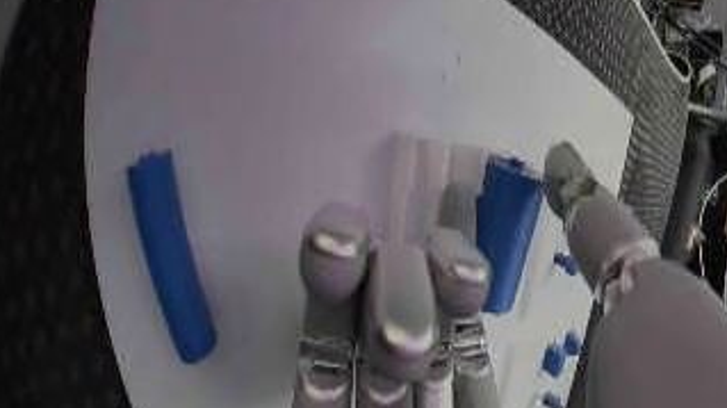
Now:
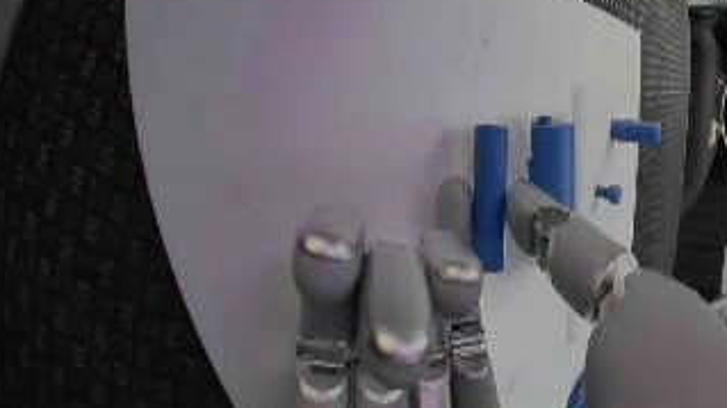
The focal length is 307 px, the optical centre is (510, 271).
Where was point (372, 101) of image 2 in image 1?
[316, 78]
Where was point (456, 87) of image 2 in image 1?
[414, 96]
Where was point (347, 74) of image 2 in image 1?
[297, 40]
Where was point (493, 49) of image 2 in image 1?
[466, 71]
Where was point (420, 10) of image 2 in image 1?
[393, 2]
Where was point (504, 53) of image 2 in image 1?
[478, 80]
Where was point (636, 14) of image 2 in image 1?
[633, 95]
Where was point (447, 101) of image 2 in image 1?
[400, 107]
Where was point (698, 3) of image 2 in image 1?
[699, 110]
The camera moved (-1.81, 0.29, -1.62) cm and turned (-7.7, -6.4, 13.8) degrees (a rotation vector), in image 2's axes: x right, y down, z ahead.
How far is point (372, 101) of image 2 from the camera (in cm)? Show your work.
In image 1: (316, 78)
Lens distortion: too large to triangulate
Depth ≈ 10.4 cm
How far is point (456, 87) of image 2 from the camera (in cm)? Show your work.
In image 1: (414, 96)
Lens distortion: too large to triangulate
Depth ≈ 13.2 cm
